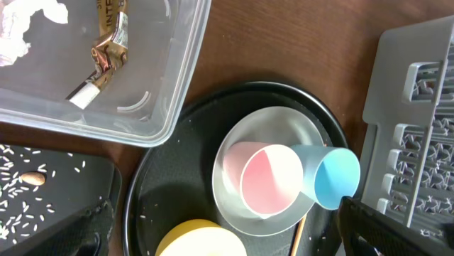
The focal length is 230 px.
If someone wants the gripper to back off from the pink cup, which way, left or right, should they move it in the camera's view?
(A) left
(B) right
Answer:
A
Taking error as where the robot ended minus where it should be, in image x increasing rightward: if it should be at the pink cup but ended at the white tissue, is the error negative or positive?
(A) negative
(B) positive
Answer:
A
